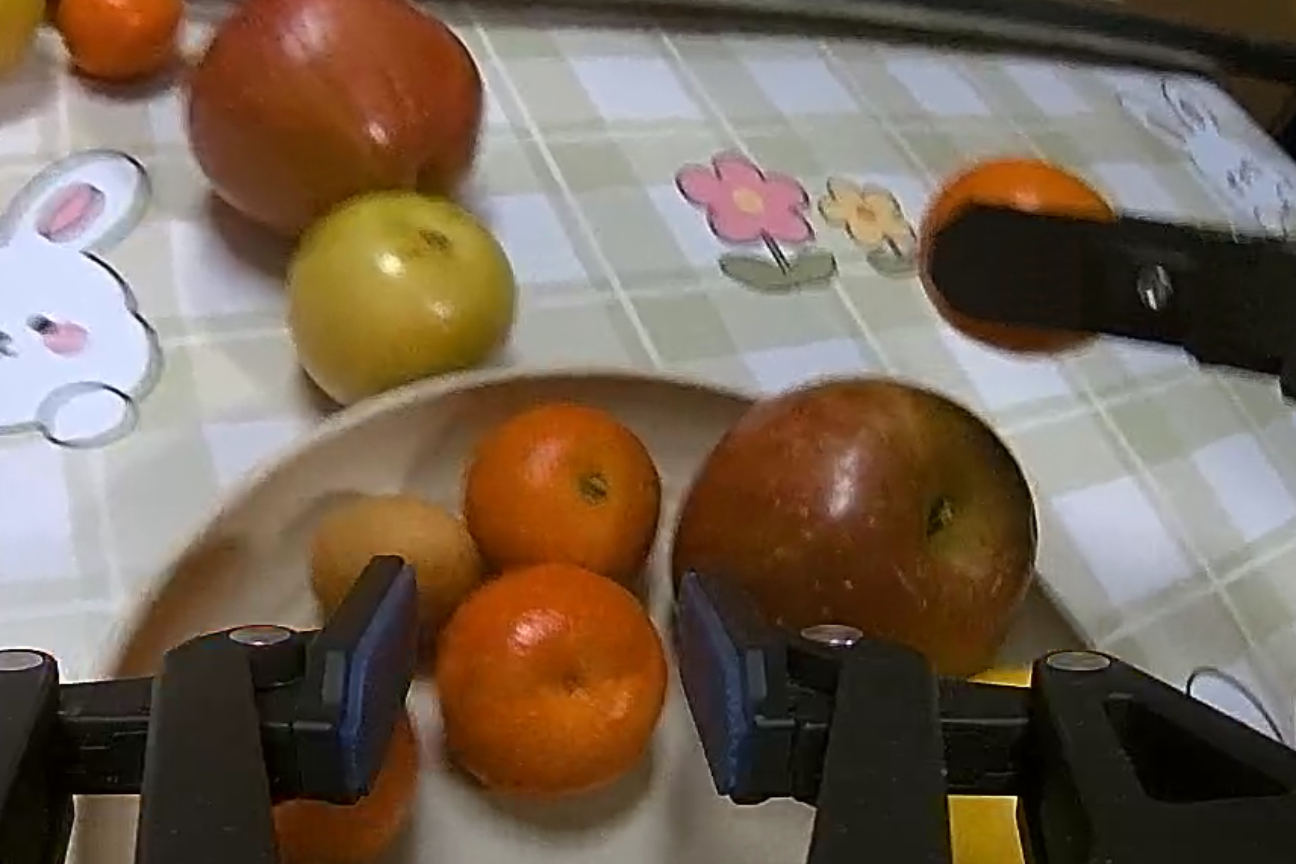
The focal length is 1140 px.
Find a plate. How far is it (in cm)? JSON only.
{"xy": [217, 551], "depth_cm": 18.3}
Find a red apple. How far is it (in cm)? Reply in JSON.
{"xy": [860, 521], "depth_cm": 17.5}
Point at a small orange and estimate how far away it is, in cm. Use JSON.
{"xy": [553, 699], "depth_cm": 16.8}
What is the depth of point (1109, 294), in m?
0.146
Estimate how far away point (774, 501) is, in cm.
18.1
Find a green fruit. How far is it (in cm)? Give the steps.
Location: (401, 291)
Edges: (289, 321), (506, 255)
Size in pixels = √((506 − 289)² + (321 − 255)²) = 227 px
Actual size ≈ 4.6 cm
Distance from the camera = focal length × actual size ÷ size in pixels = 1140 × 4.6 ÷ 227 = 23.1 cm
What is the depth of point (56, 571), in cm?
19.7
